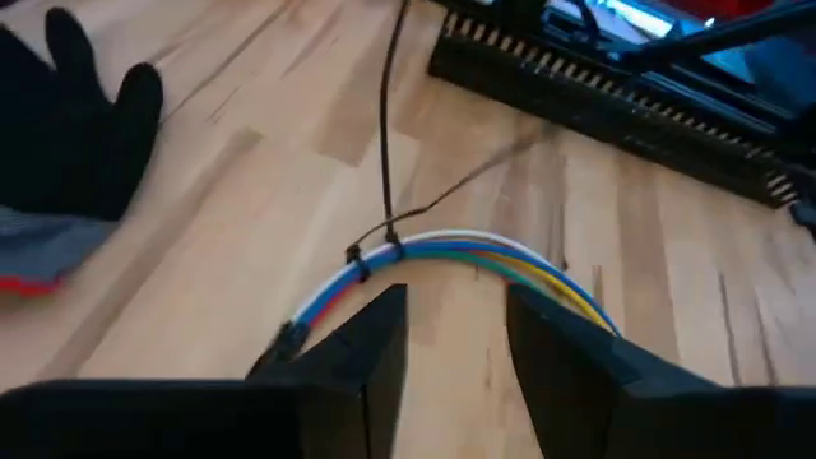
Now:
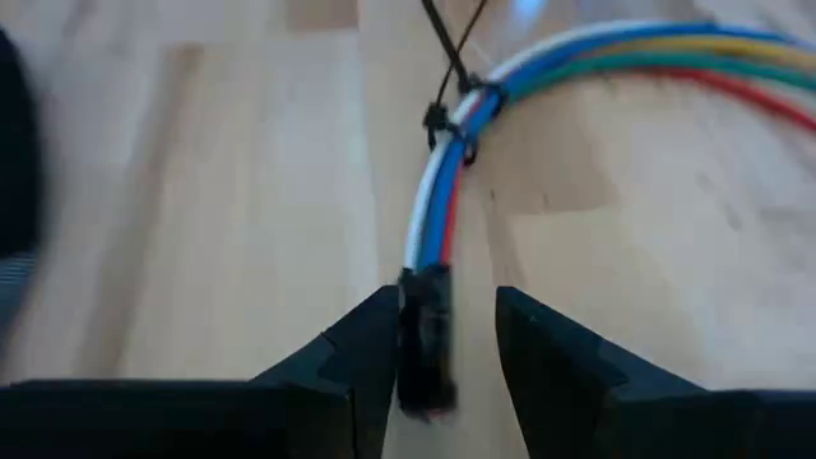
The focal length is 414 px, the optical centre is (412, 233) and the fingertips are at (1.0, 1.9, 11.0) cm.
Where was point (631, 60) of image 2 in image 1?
[501, 269]
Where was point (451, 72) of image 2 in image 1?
[383, 226]
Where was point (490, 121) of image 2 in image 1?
[387, 264]
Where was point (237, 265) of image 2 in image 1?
[210, 281]
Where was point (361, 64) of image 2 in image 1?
[343, 192]
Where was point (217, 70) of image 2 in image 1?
[261, 157]
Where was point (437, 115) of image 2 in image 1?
[355, 253]
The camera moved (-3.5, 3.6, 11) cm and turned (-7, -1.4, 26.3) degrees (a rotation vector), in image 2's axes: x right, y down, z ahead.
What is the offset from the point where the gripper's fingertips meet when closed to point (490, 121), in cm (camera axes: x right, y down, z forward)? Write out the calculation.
Same point in image 1: (387, 264)
Lens distortion: small
Corrected for the turn = (387, 264) rotated by (7, 1.4, -26.3) degrees = (402, 221)
Parallax in y = 221 − 121 = 100 px
Pixels from centre = 221 − 233 = -12 px
Depth = (focal length × move down − pixels from centre × move ahead) / parallax = (414 × 3.6 − (-12) × 11) / 100 = (1490.4 − (-132)) / 100 = 1622.4 / 100 = 16.2 cm
Right of the camera = (x − centre x) × depth / focal length = (490 − 412) × 16.2 / 414 = 3.1 cm
Down from the camera = (y − centre y) × depth / focal length = (121 − 233) × 16.2 / 414 = -4.4 cm
From the fingertips = (right, down, depth) − fingertips = (3.1, -4.4, 16.2) − (1.0, 1.9, 11.0) = (2.1, -6.3, 5.2) cm
If I closed now, would that point be between the fingertips? no
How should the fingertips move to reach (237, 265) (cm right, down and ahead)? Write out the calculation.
Same point in image 1: (210, 281)
Lens distortion: small
Corrected for the turn = (210, 281) rotated by (7, 1.4, -26.3) degrees = (255, 311)
Parallax in y = 311 − 265 = 46 px
Pixels from centre = 311 − 233 = 78 px
Depth = (focal length × move down − pixels from centre × move ahead) / parallax = (414 × 3.6 − 78 × 11) / 46 = (1490.4 − 858) / 46 = 632.4 / 46 = 13.7 cm
Right of the camera = (x − centre x) × depth / focal length = (237 − 412) × 13.7 / 414 = -5.8 cm
Down from the camera = (y − centre y) × depth / focal length = (265 − 233) × 13.7 / 414 = 1.1 cm
From the fingertips = (right, down, depth) − fingertips = (-5.8, 1.1, 13.7) − (1.0, 1.9, 11.0) = (-6.8, -0.8, 2.7) cm
If I closed now, would that point be between the fingertips? no
